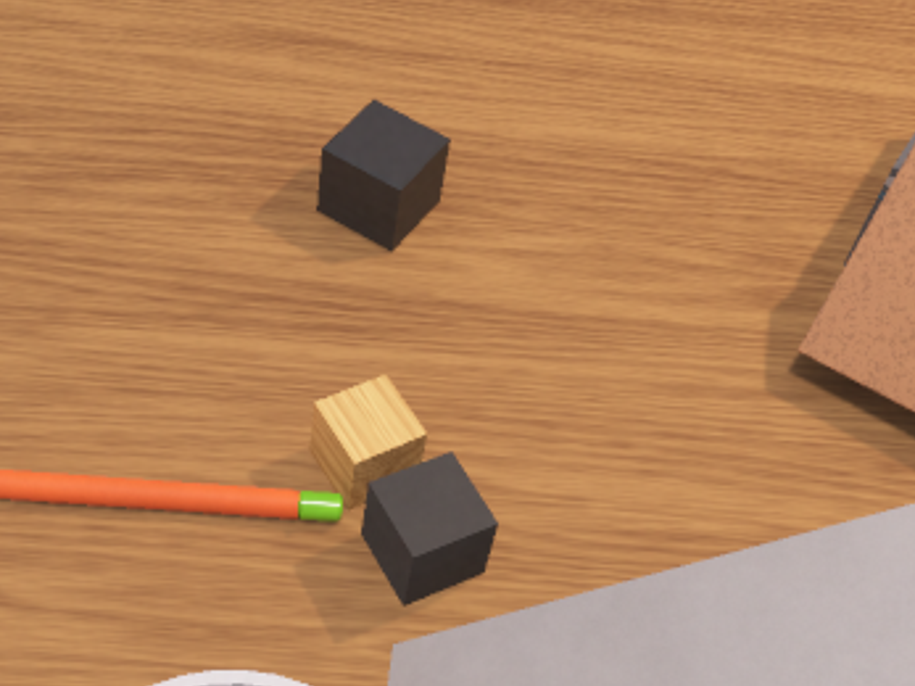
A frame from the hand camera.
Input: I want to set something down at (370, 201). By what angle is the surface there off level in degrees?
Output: 90
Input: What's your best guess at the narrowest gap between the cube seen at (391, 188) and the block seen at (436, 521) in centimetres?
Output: 10.2
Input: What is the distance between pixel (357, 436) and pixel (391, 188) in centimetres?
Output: 9.8
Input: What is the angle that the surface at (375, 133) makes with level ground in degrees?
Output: 0
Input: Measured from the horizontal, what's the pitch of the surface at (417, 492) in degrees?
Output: 0
